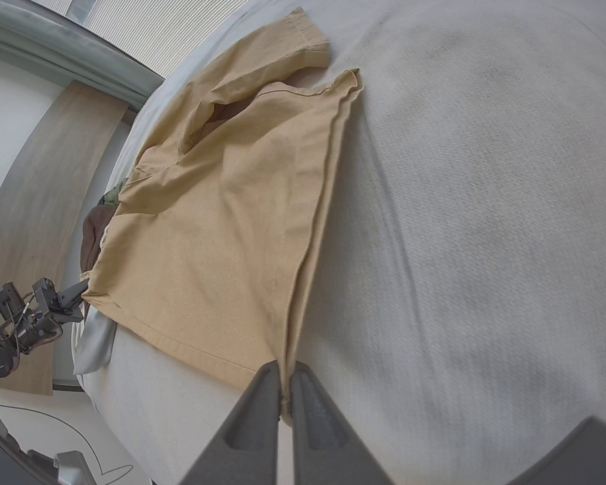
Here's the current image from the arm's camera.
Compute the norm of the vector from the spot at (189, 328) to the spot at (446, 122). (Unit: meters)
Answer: 0.239 meters
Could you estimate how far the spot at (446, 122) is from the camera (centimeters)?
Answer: 11.0 centimeters
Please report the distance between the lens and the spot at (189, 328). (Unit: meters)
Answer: 0.168 meters
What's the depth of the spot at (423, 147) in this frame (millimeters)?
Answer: 116 millimeters
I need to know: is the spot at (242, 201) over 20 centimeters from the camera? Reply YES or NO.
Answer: NO
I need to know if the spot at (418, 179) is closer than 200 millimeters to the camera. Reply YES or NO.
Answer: YES
